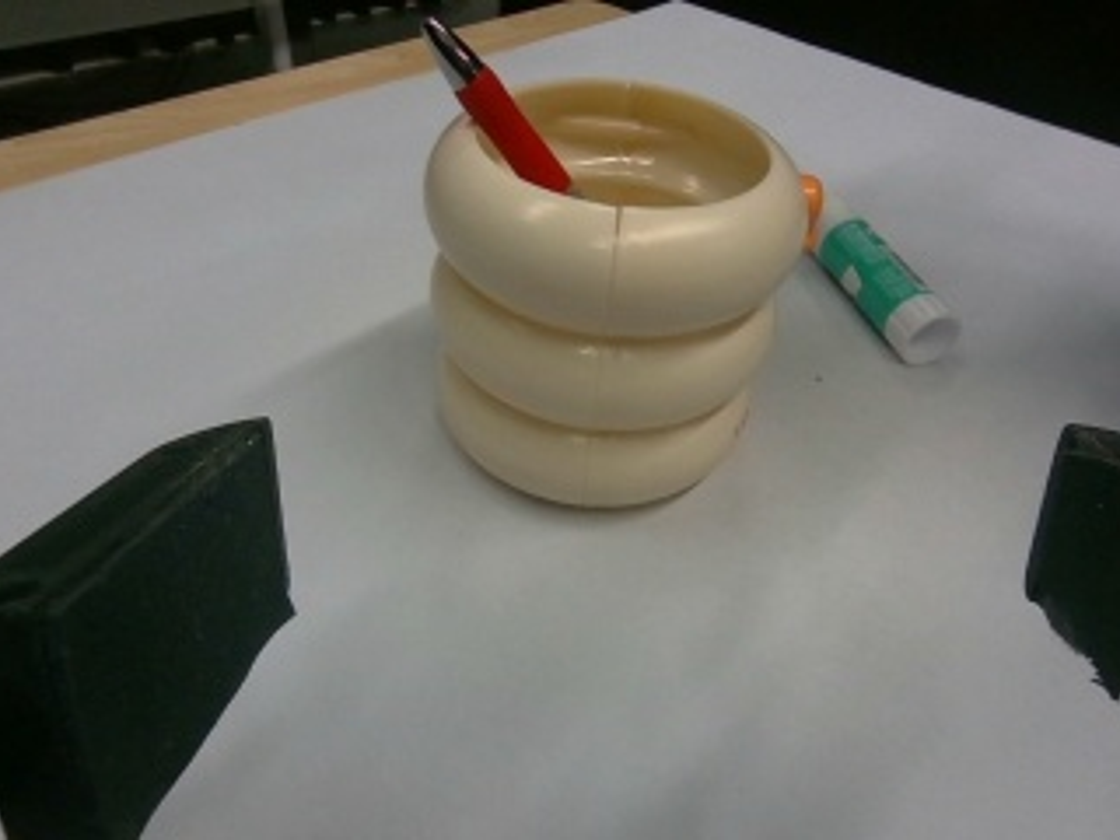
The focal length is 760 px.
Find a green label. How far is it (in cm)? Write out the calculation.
Pixel: (873, 285)
Edge pixels: (847, 288), (889, 252)
Apparent size = √((889 - 847)² + (288 - 252)²) = 55 px
Real size ≈ 2.2 cm
Depth = focal length · real size / apparent size = 760 · 2.2 / 55 = 30.4 cm
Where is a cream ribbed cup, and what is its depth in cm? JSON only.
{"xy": [603, 295], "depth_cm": 17.7}
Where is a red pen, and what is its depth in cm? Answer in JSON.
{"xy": [498, 106], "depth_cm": 19.3}
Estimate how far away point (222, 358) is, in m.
0.272
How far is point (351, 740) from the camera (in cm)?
18.0
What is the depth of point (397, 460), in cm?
24.5
